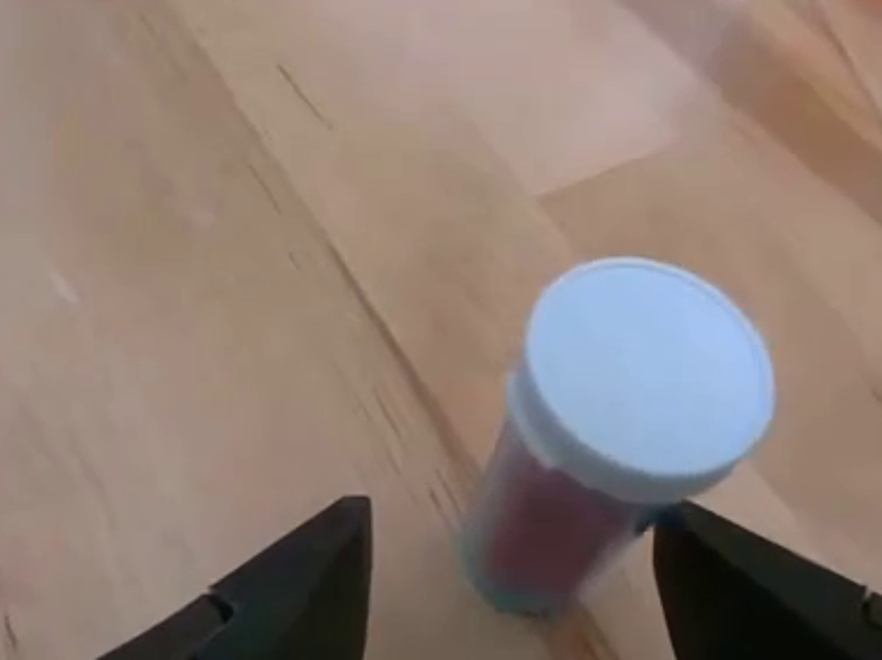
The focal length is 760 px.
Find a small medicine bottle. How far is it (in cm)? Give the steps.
Pixel: (640, 399)
Edges: (523, 344), (659, 510)
Size in pixels = √((659 − 523)² + (510 − 344)²) = 215 px
True size ≈ 2.1 cm
Depth = focal length × true size ÷ size in pixels = 760 × 2.1 ÷ 215 = 7.4 cm
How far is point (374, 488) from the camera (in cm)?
13.6
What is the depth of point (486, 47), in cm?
19.7
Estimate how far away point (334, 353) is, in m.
0.149
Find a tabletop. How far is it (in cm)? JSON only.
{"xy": [61, 255], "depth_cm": 15.3}
